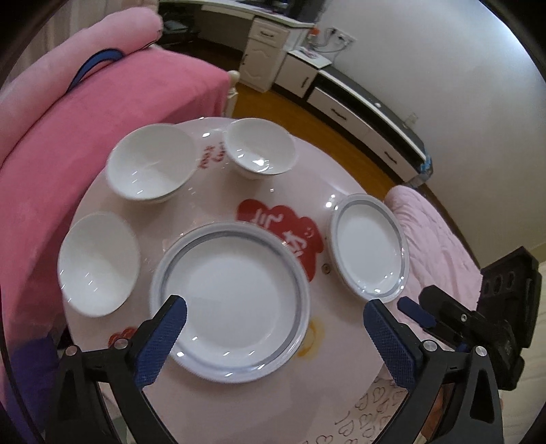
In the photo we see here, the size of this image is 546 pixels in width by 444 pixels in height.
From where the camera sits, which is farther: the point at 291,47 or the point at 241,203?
the point at 291,47

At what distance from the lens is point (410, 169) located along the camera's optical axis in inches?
65.74

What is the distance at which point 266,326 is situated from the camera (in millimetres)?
280

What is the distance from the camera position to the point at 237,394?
0.24 meters

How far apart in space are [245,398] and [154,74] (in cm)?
99.4

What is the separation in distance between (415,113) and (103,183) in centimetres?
228.2

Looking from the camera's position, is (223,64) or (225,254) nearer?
(225,254)

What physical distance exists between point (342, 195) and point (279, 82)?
5.565ft

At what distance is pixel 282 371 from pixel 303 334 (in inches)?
2.76

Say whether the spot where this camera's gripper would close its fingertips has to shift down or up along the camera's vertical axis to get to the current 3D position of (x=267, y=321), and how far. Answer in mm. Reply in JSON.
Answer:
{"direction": "down", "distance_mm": 85}

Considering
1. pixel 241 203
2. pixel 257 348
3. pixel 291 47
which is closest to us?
pixel 257 348

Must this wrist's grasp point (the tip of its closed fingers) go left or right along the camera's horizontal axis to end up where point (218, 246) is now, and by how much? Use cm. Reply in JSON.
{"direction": "left", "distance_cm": 7.8}

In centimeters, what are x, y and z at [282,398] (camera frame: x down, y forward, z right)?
(24.6, 25.8, 1.0)

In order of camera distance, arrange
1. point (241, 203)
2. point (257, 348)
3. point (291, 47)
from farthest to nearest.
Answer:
point (291, 47) → point (241, 203) → point (257, 348)

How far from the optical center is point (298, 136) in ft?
4.94

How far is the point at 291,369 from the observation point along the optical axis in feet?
0.92

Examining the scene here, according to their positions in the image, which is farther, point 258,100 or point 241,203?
point 258,100

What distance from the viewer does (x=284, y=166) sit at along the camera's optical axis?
1.051ft

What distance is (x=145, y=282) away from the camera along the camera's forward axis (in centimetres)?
26.1

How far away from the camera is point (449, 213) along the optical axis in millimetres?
2065

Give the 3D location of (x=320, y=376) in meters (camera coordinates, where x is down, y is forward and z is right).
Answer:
(0.226, 0.287, 0.071)

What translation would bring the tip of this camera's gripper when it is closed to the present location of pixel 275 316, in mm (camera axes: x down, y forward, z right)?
(79, 156, 0)

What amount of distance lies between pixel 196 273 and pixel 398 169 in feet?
6.71

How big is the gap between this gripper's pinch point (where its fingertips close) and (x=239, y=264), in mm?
175

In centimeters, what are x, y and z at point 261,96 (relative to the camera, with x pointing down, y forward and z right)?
(-116.2, 156.5, -12.2)

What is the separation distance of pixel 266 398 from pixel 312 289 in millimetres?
189

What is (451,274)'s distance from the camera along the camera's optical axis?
2.173ft
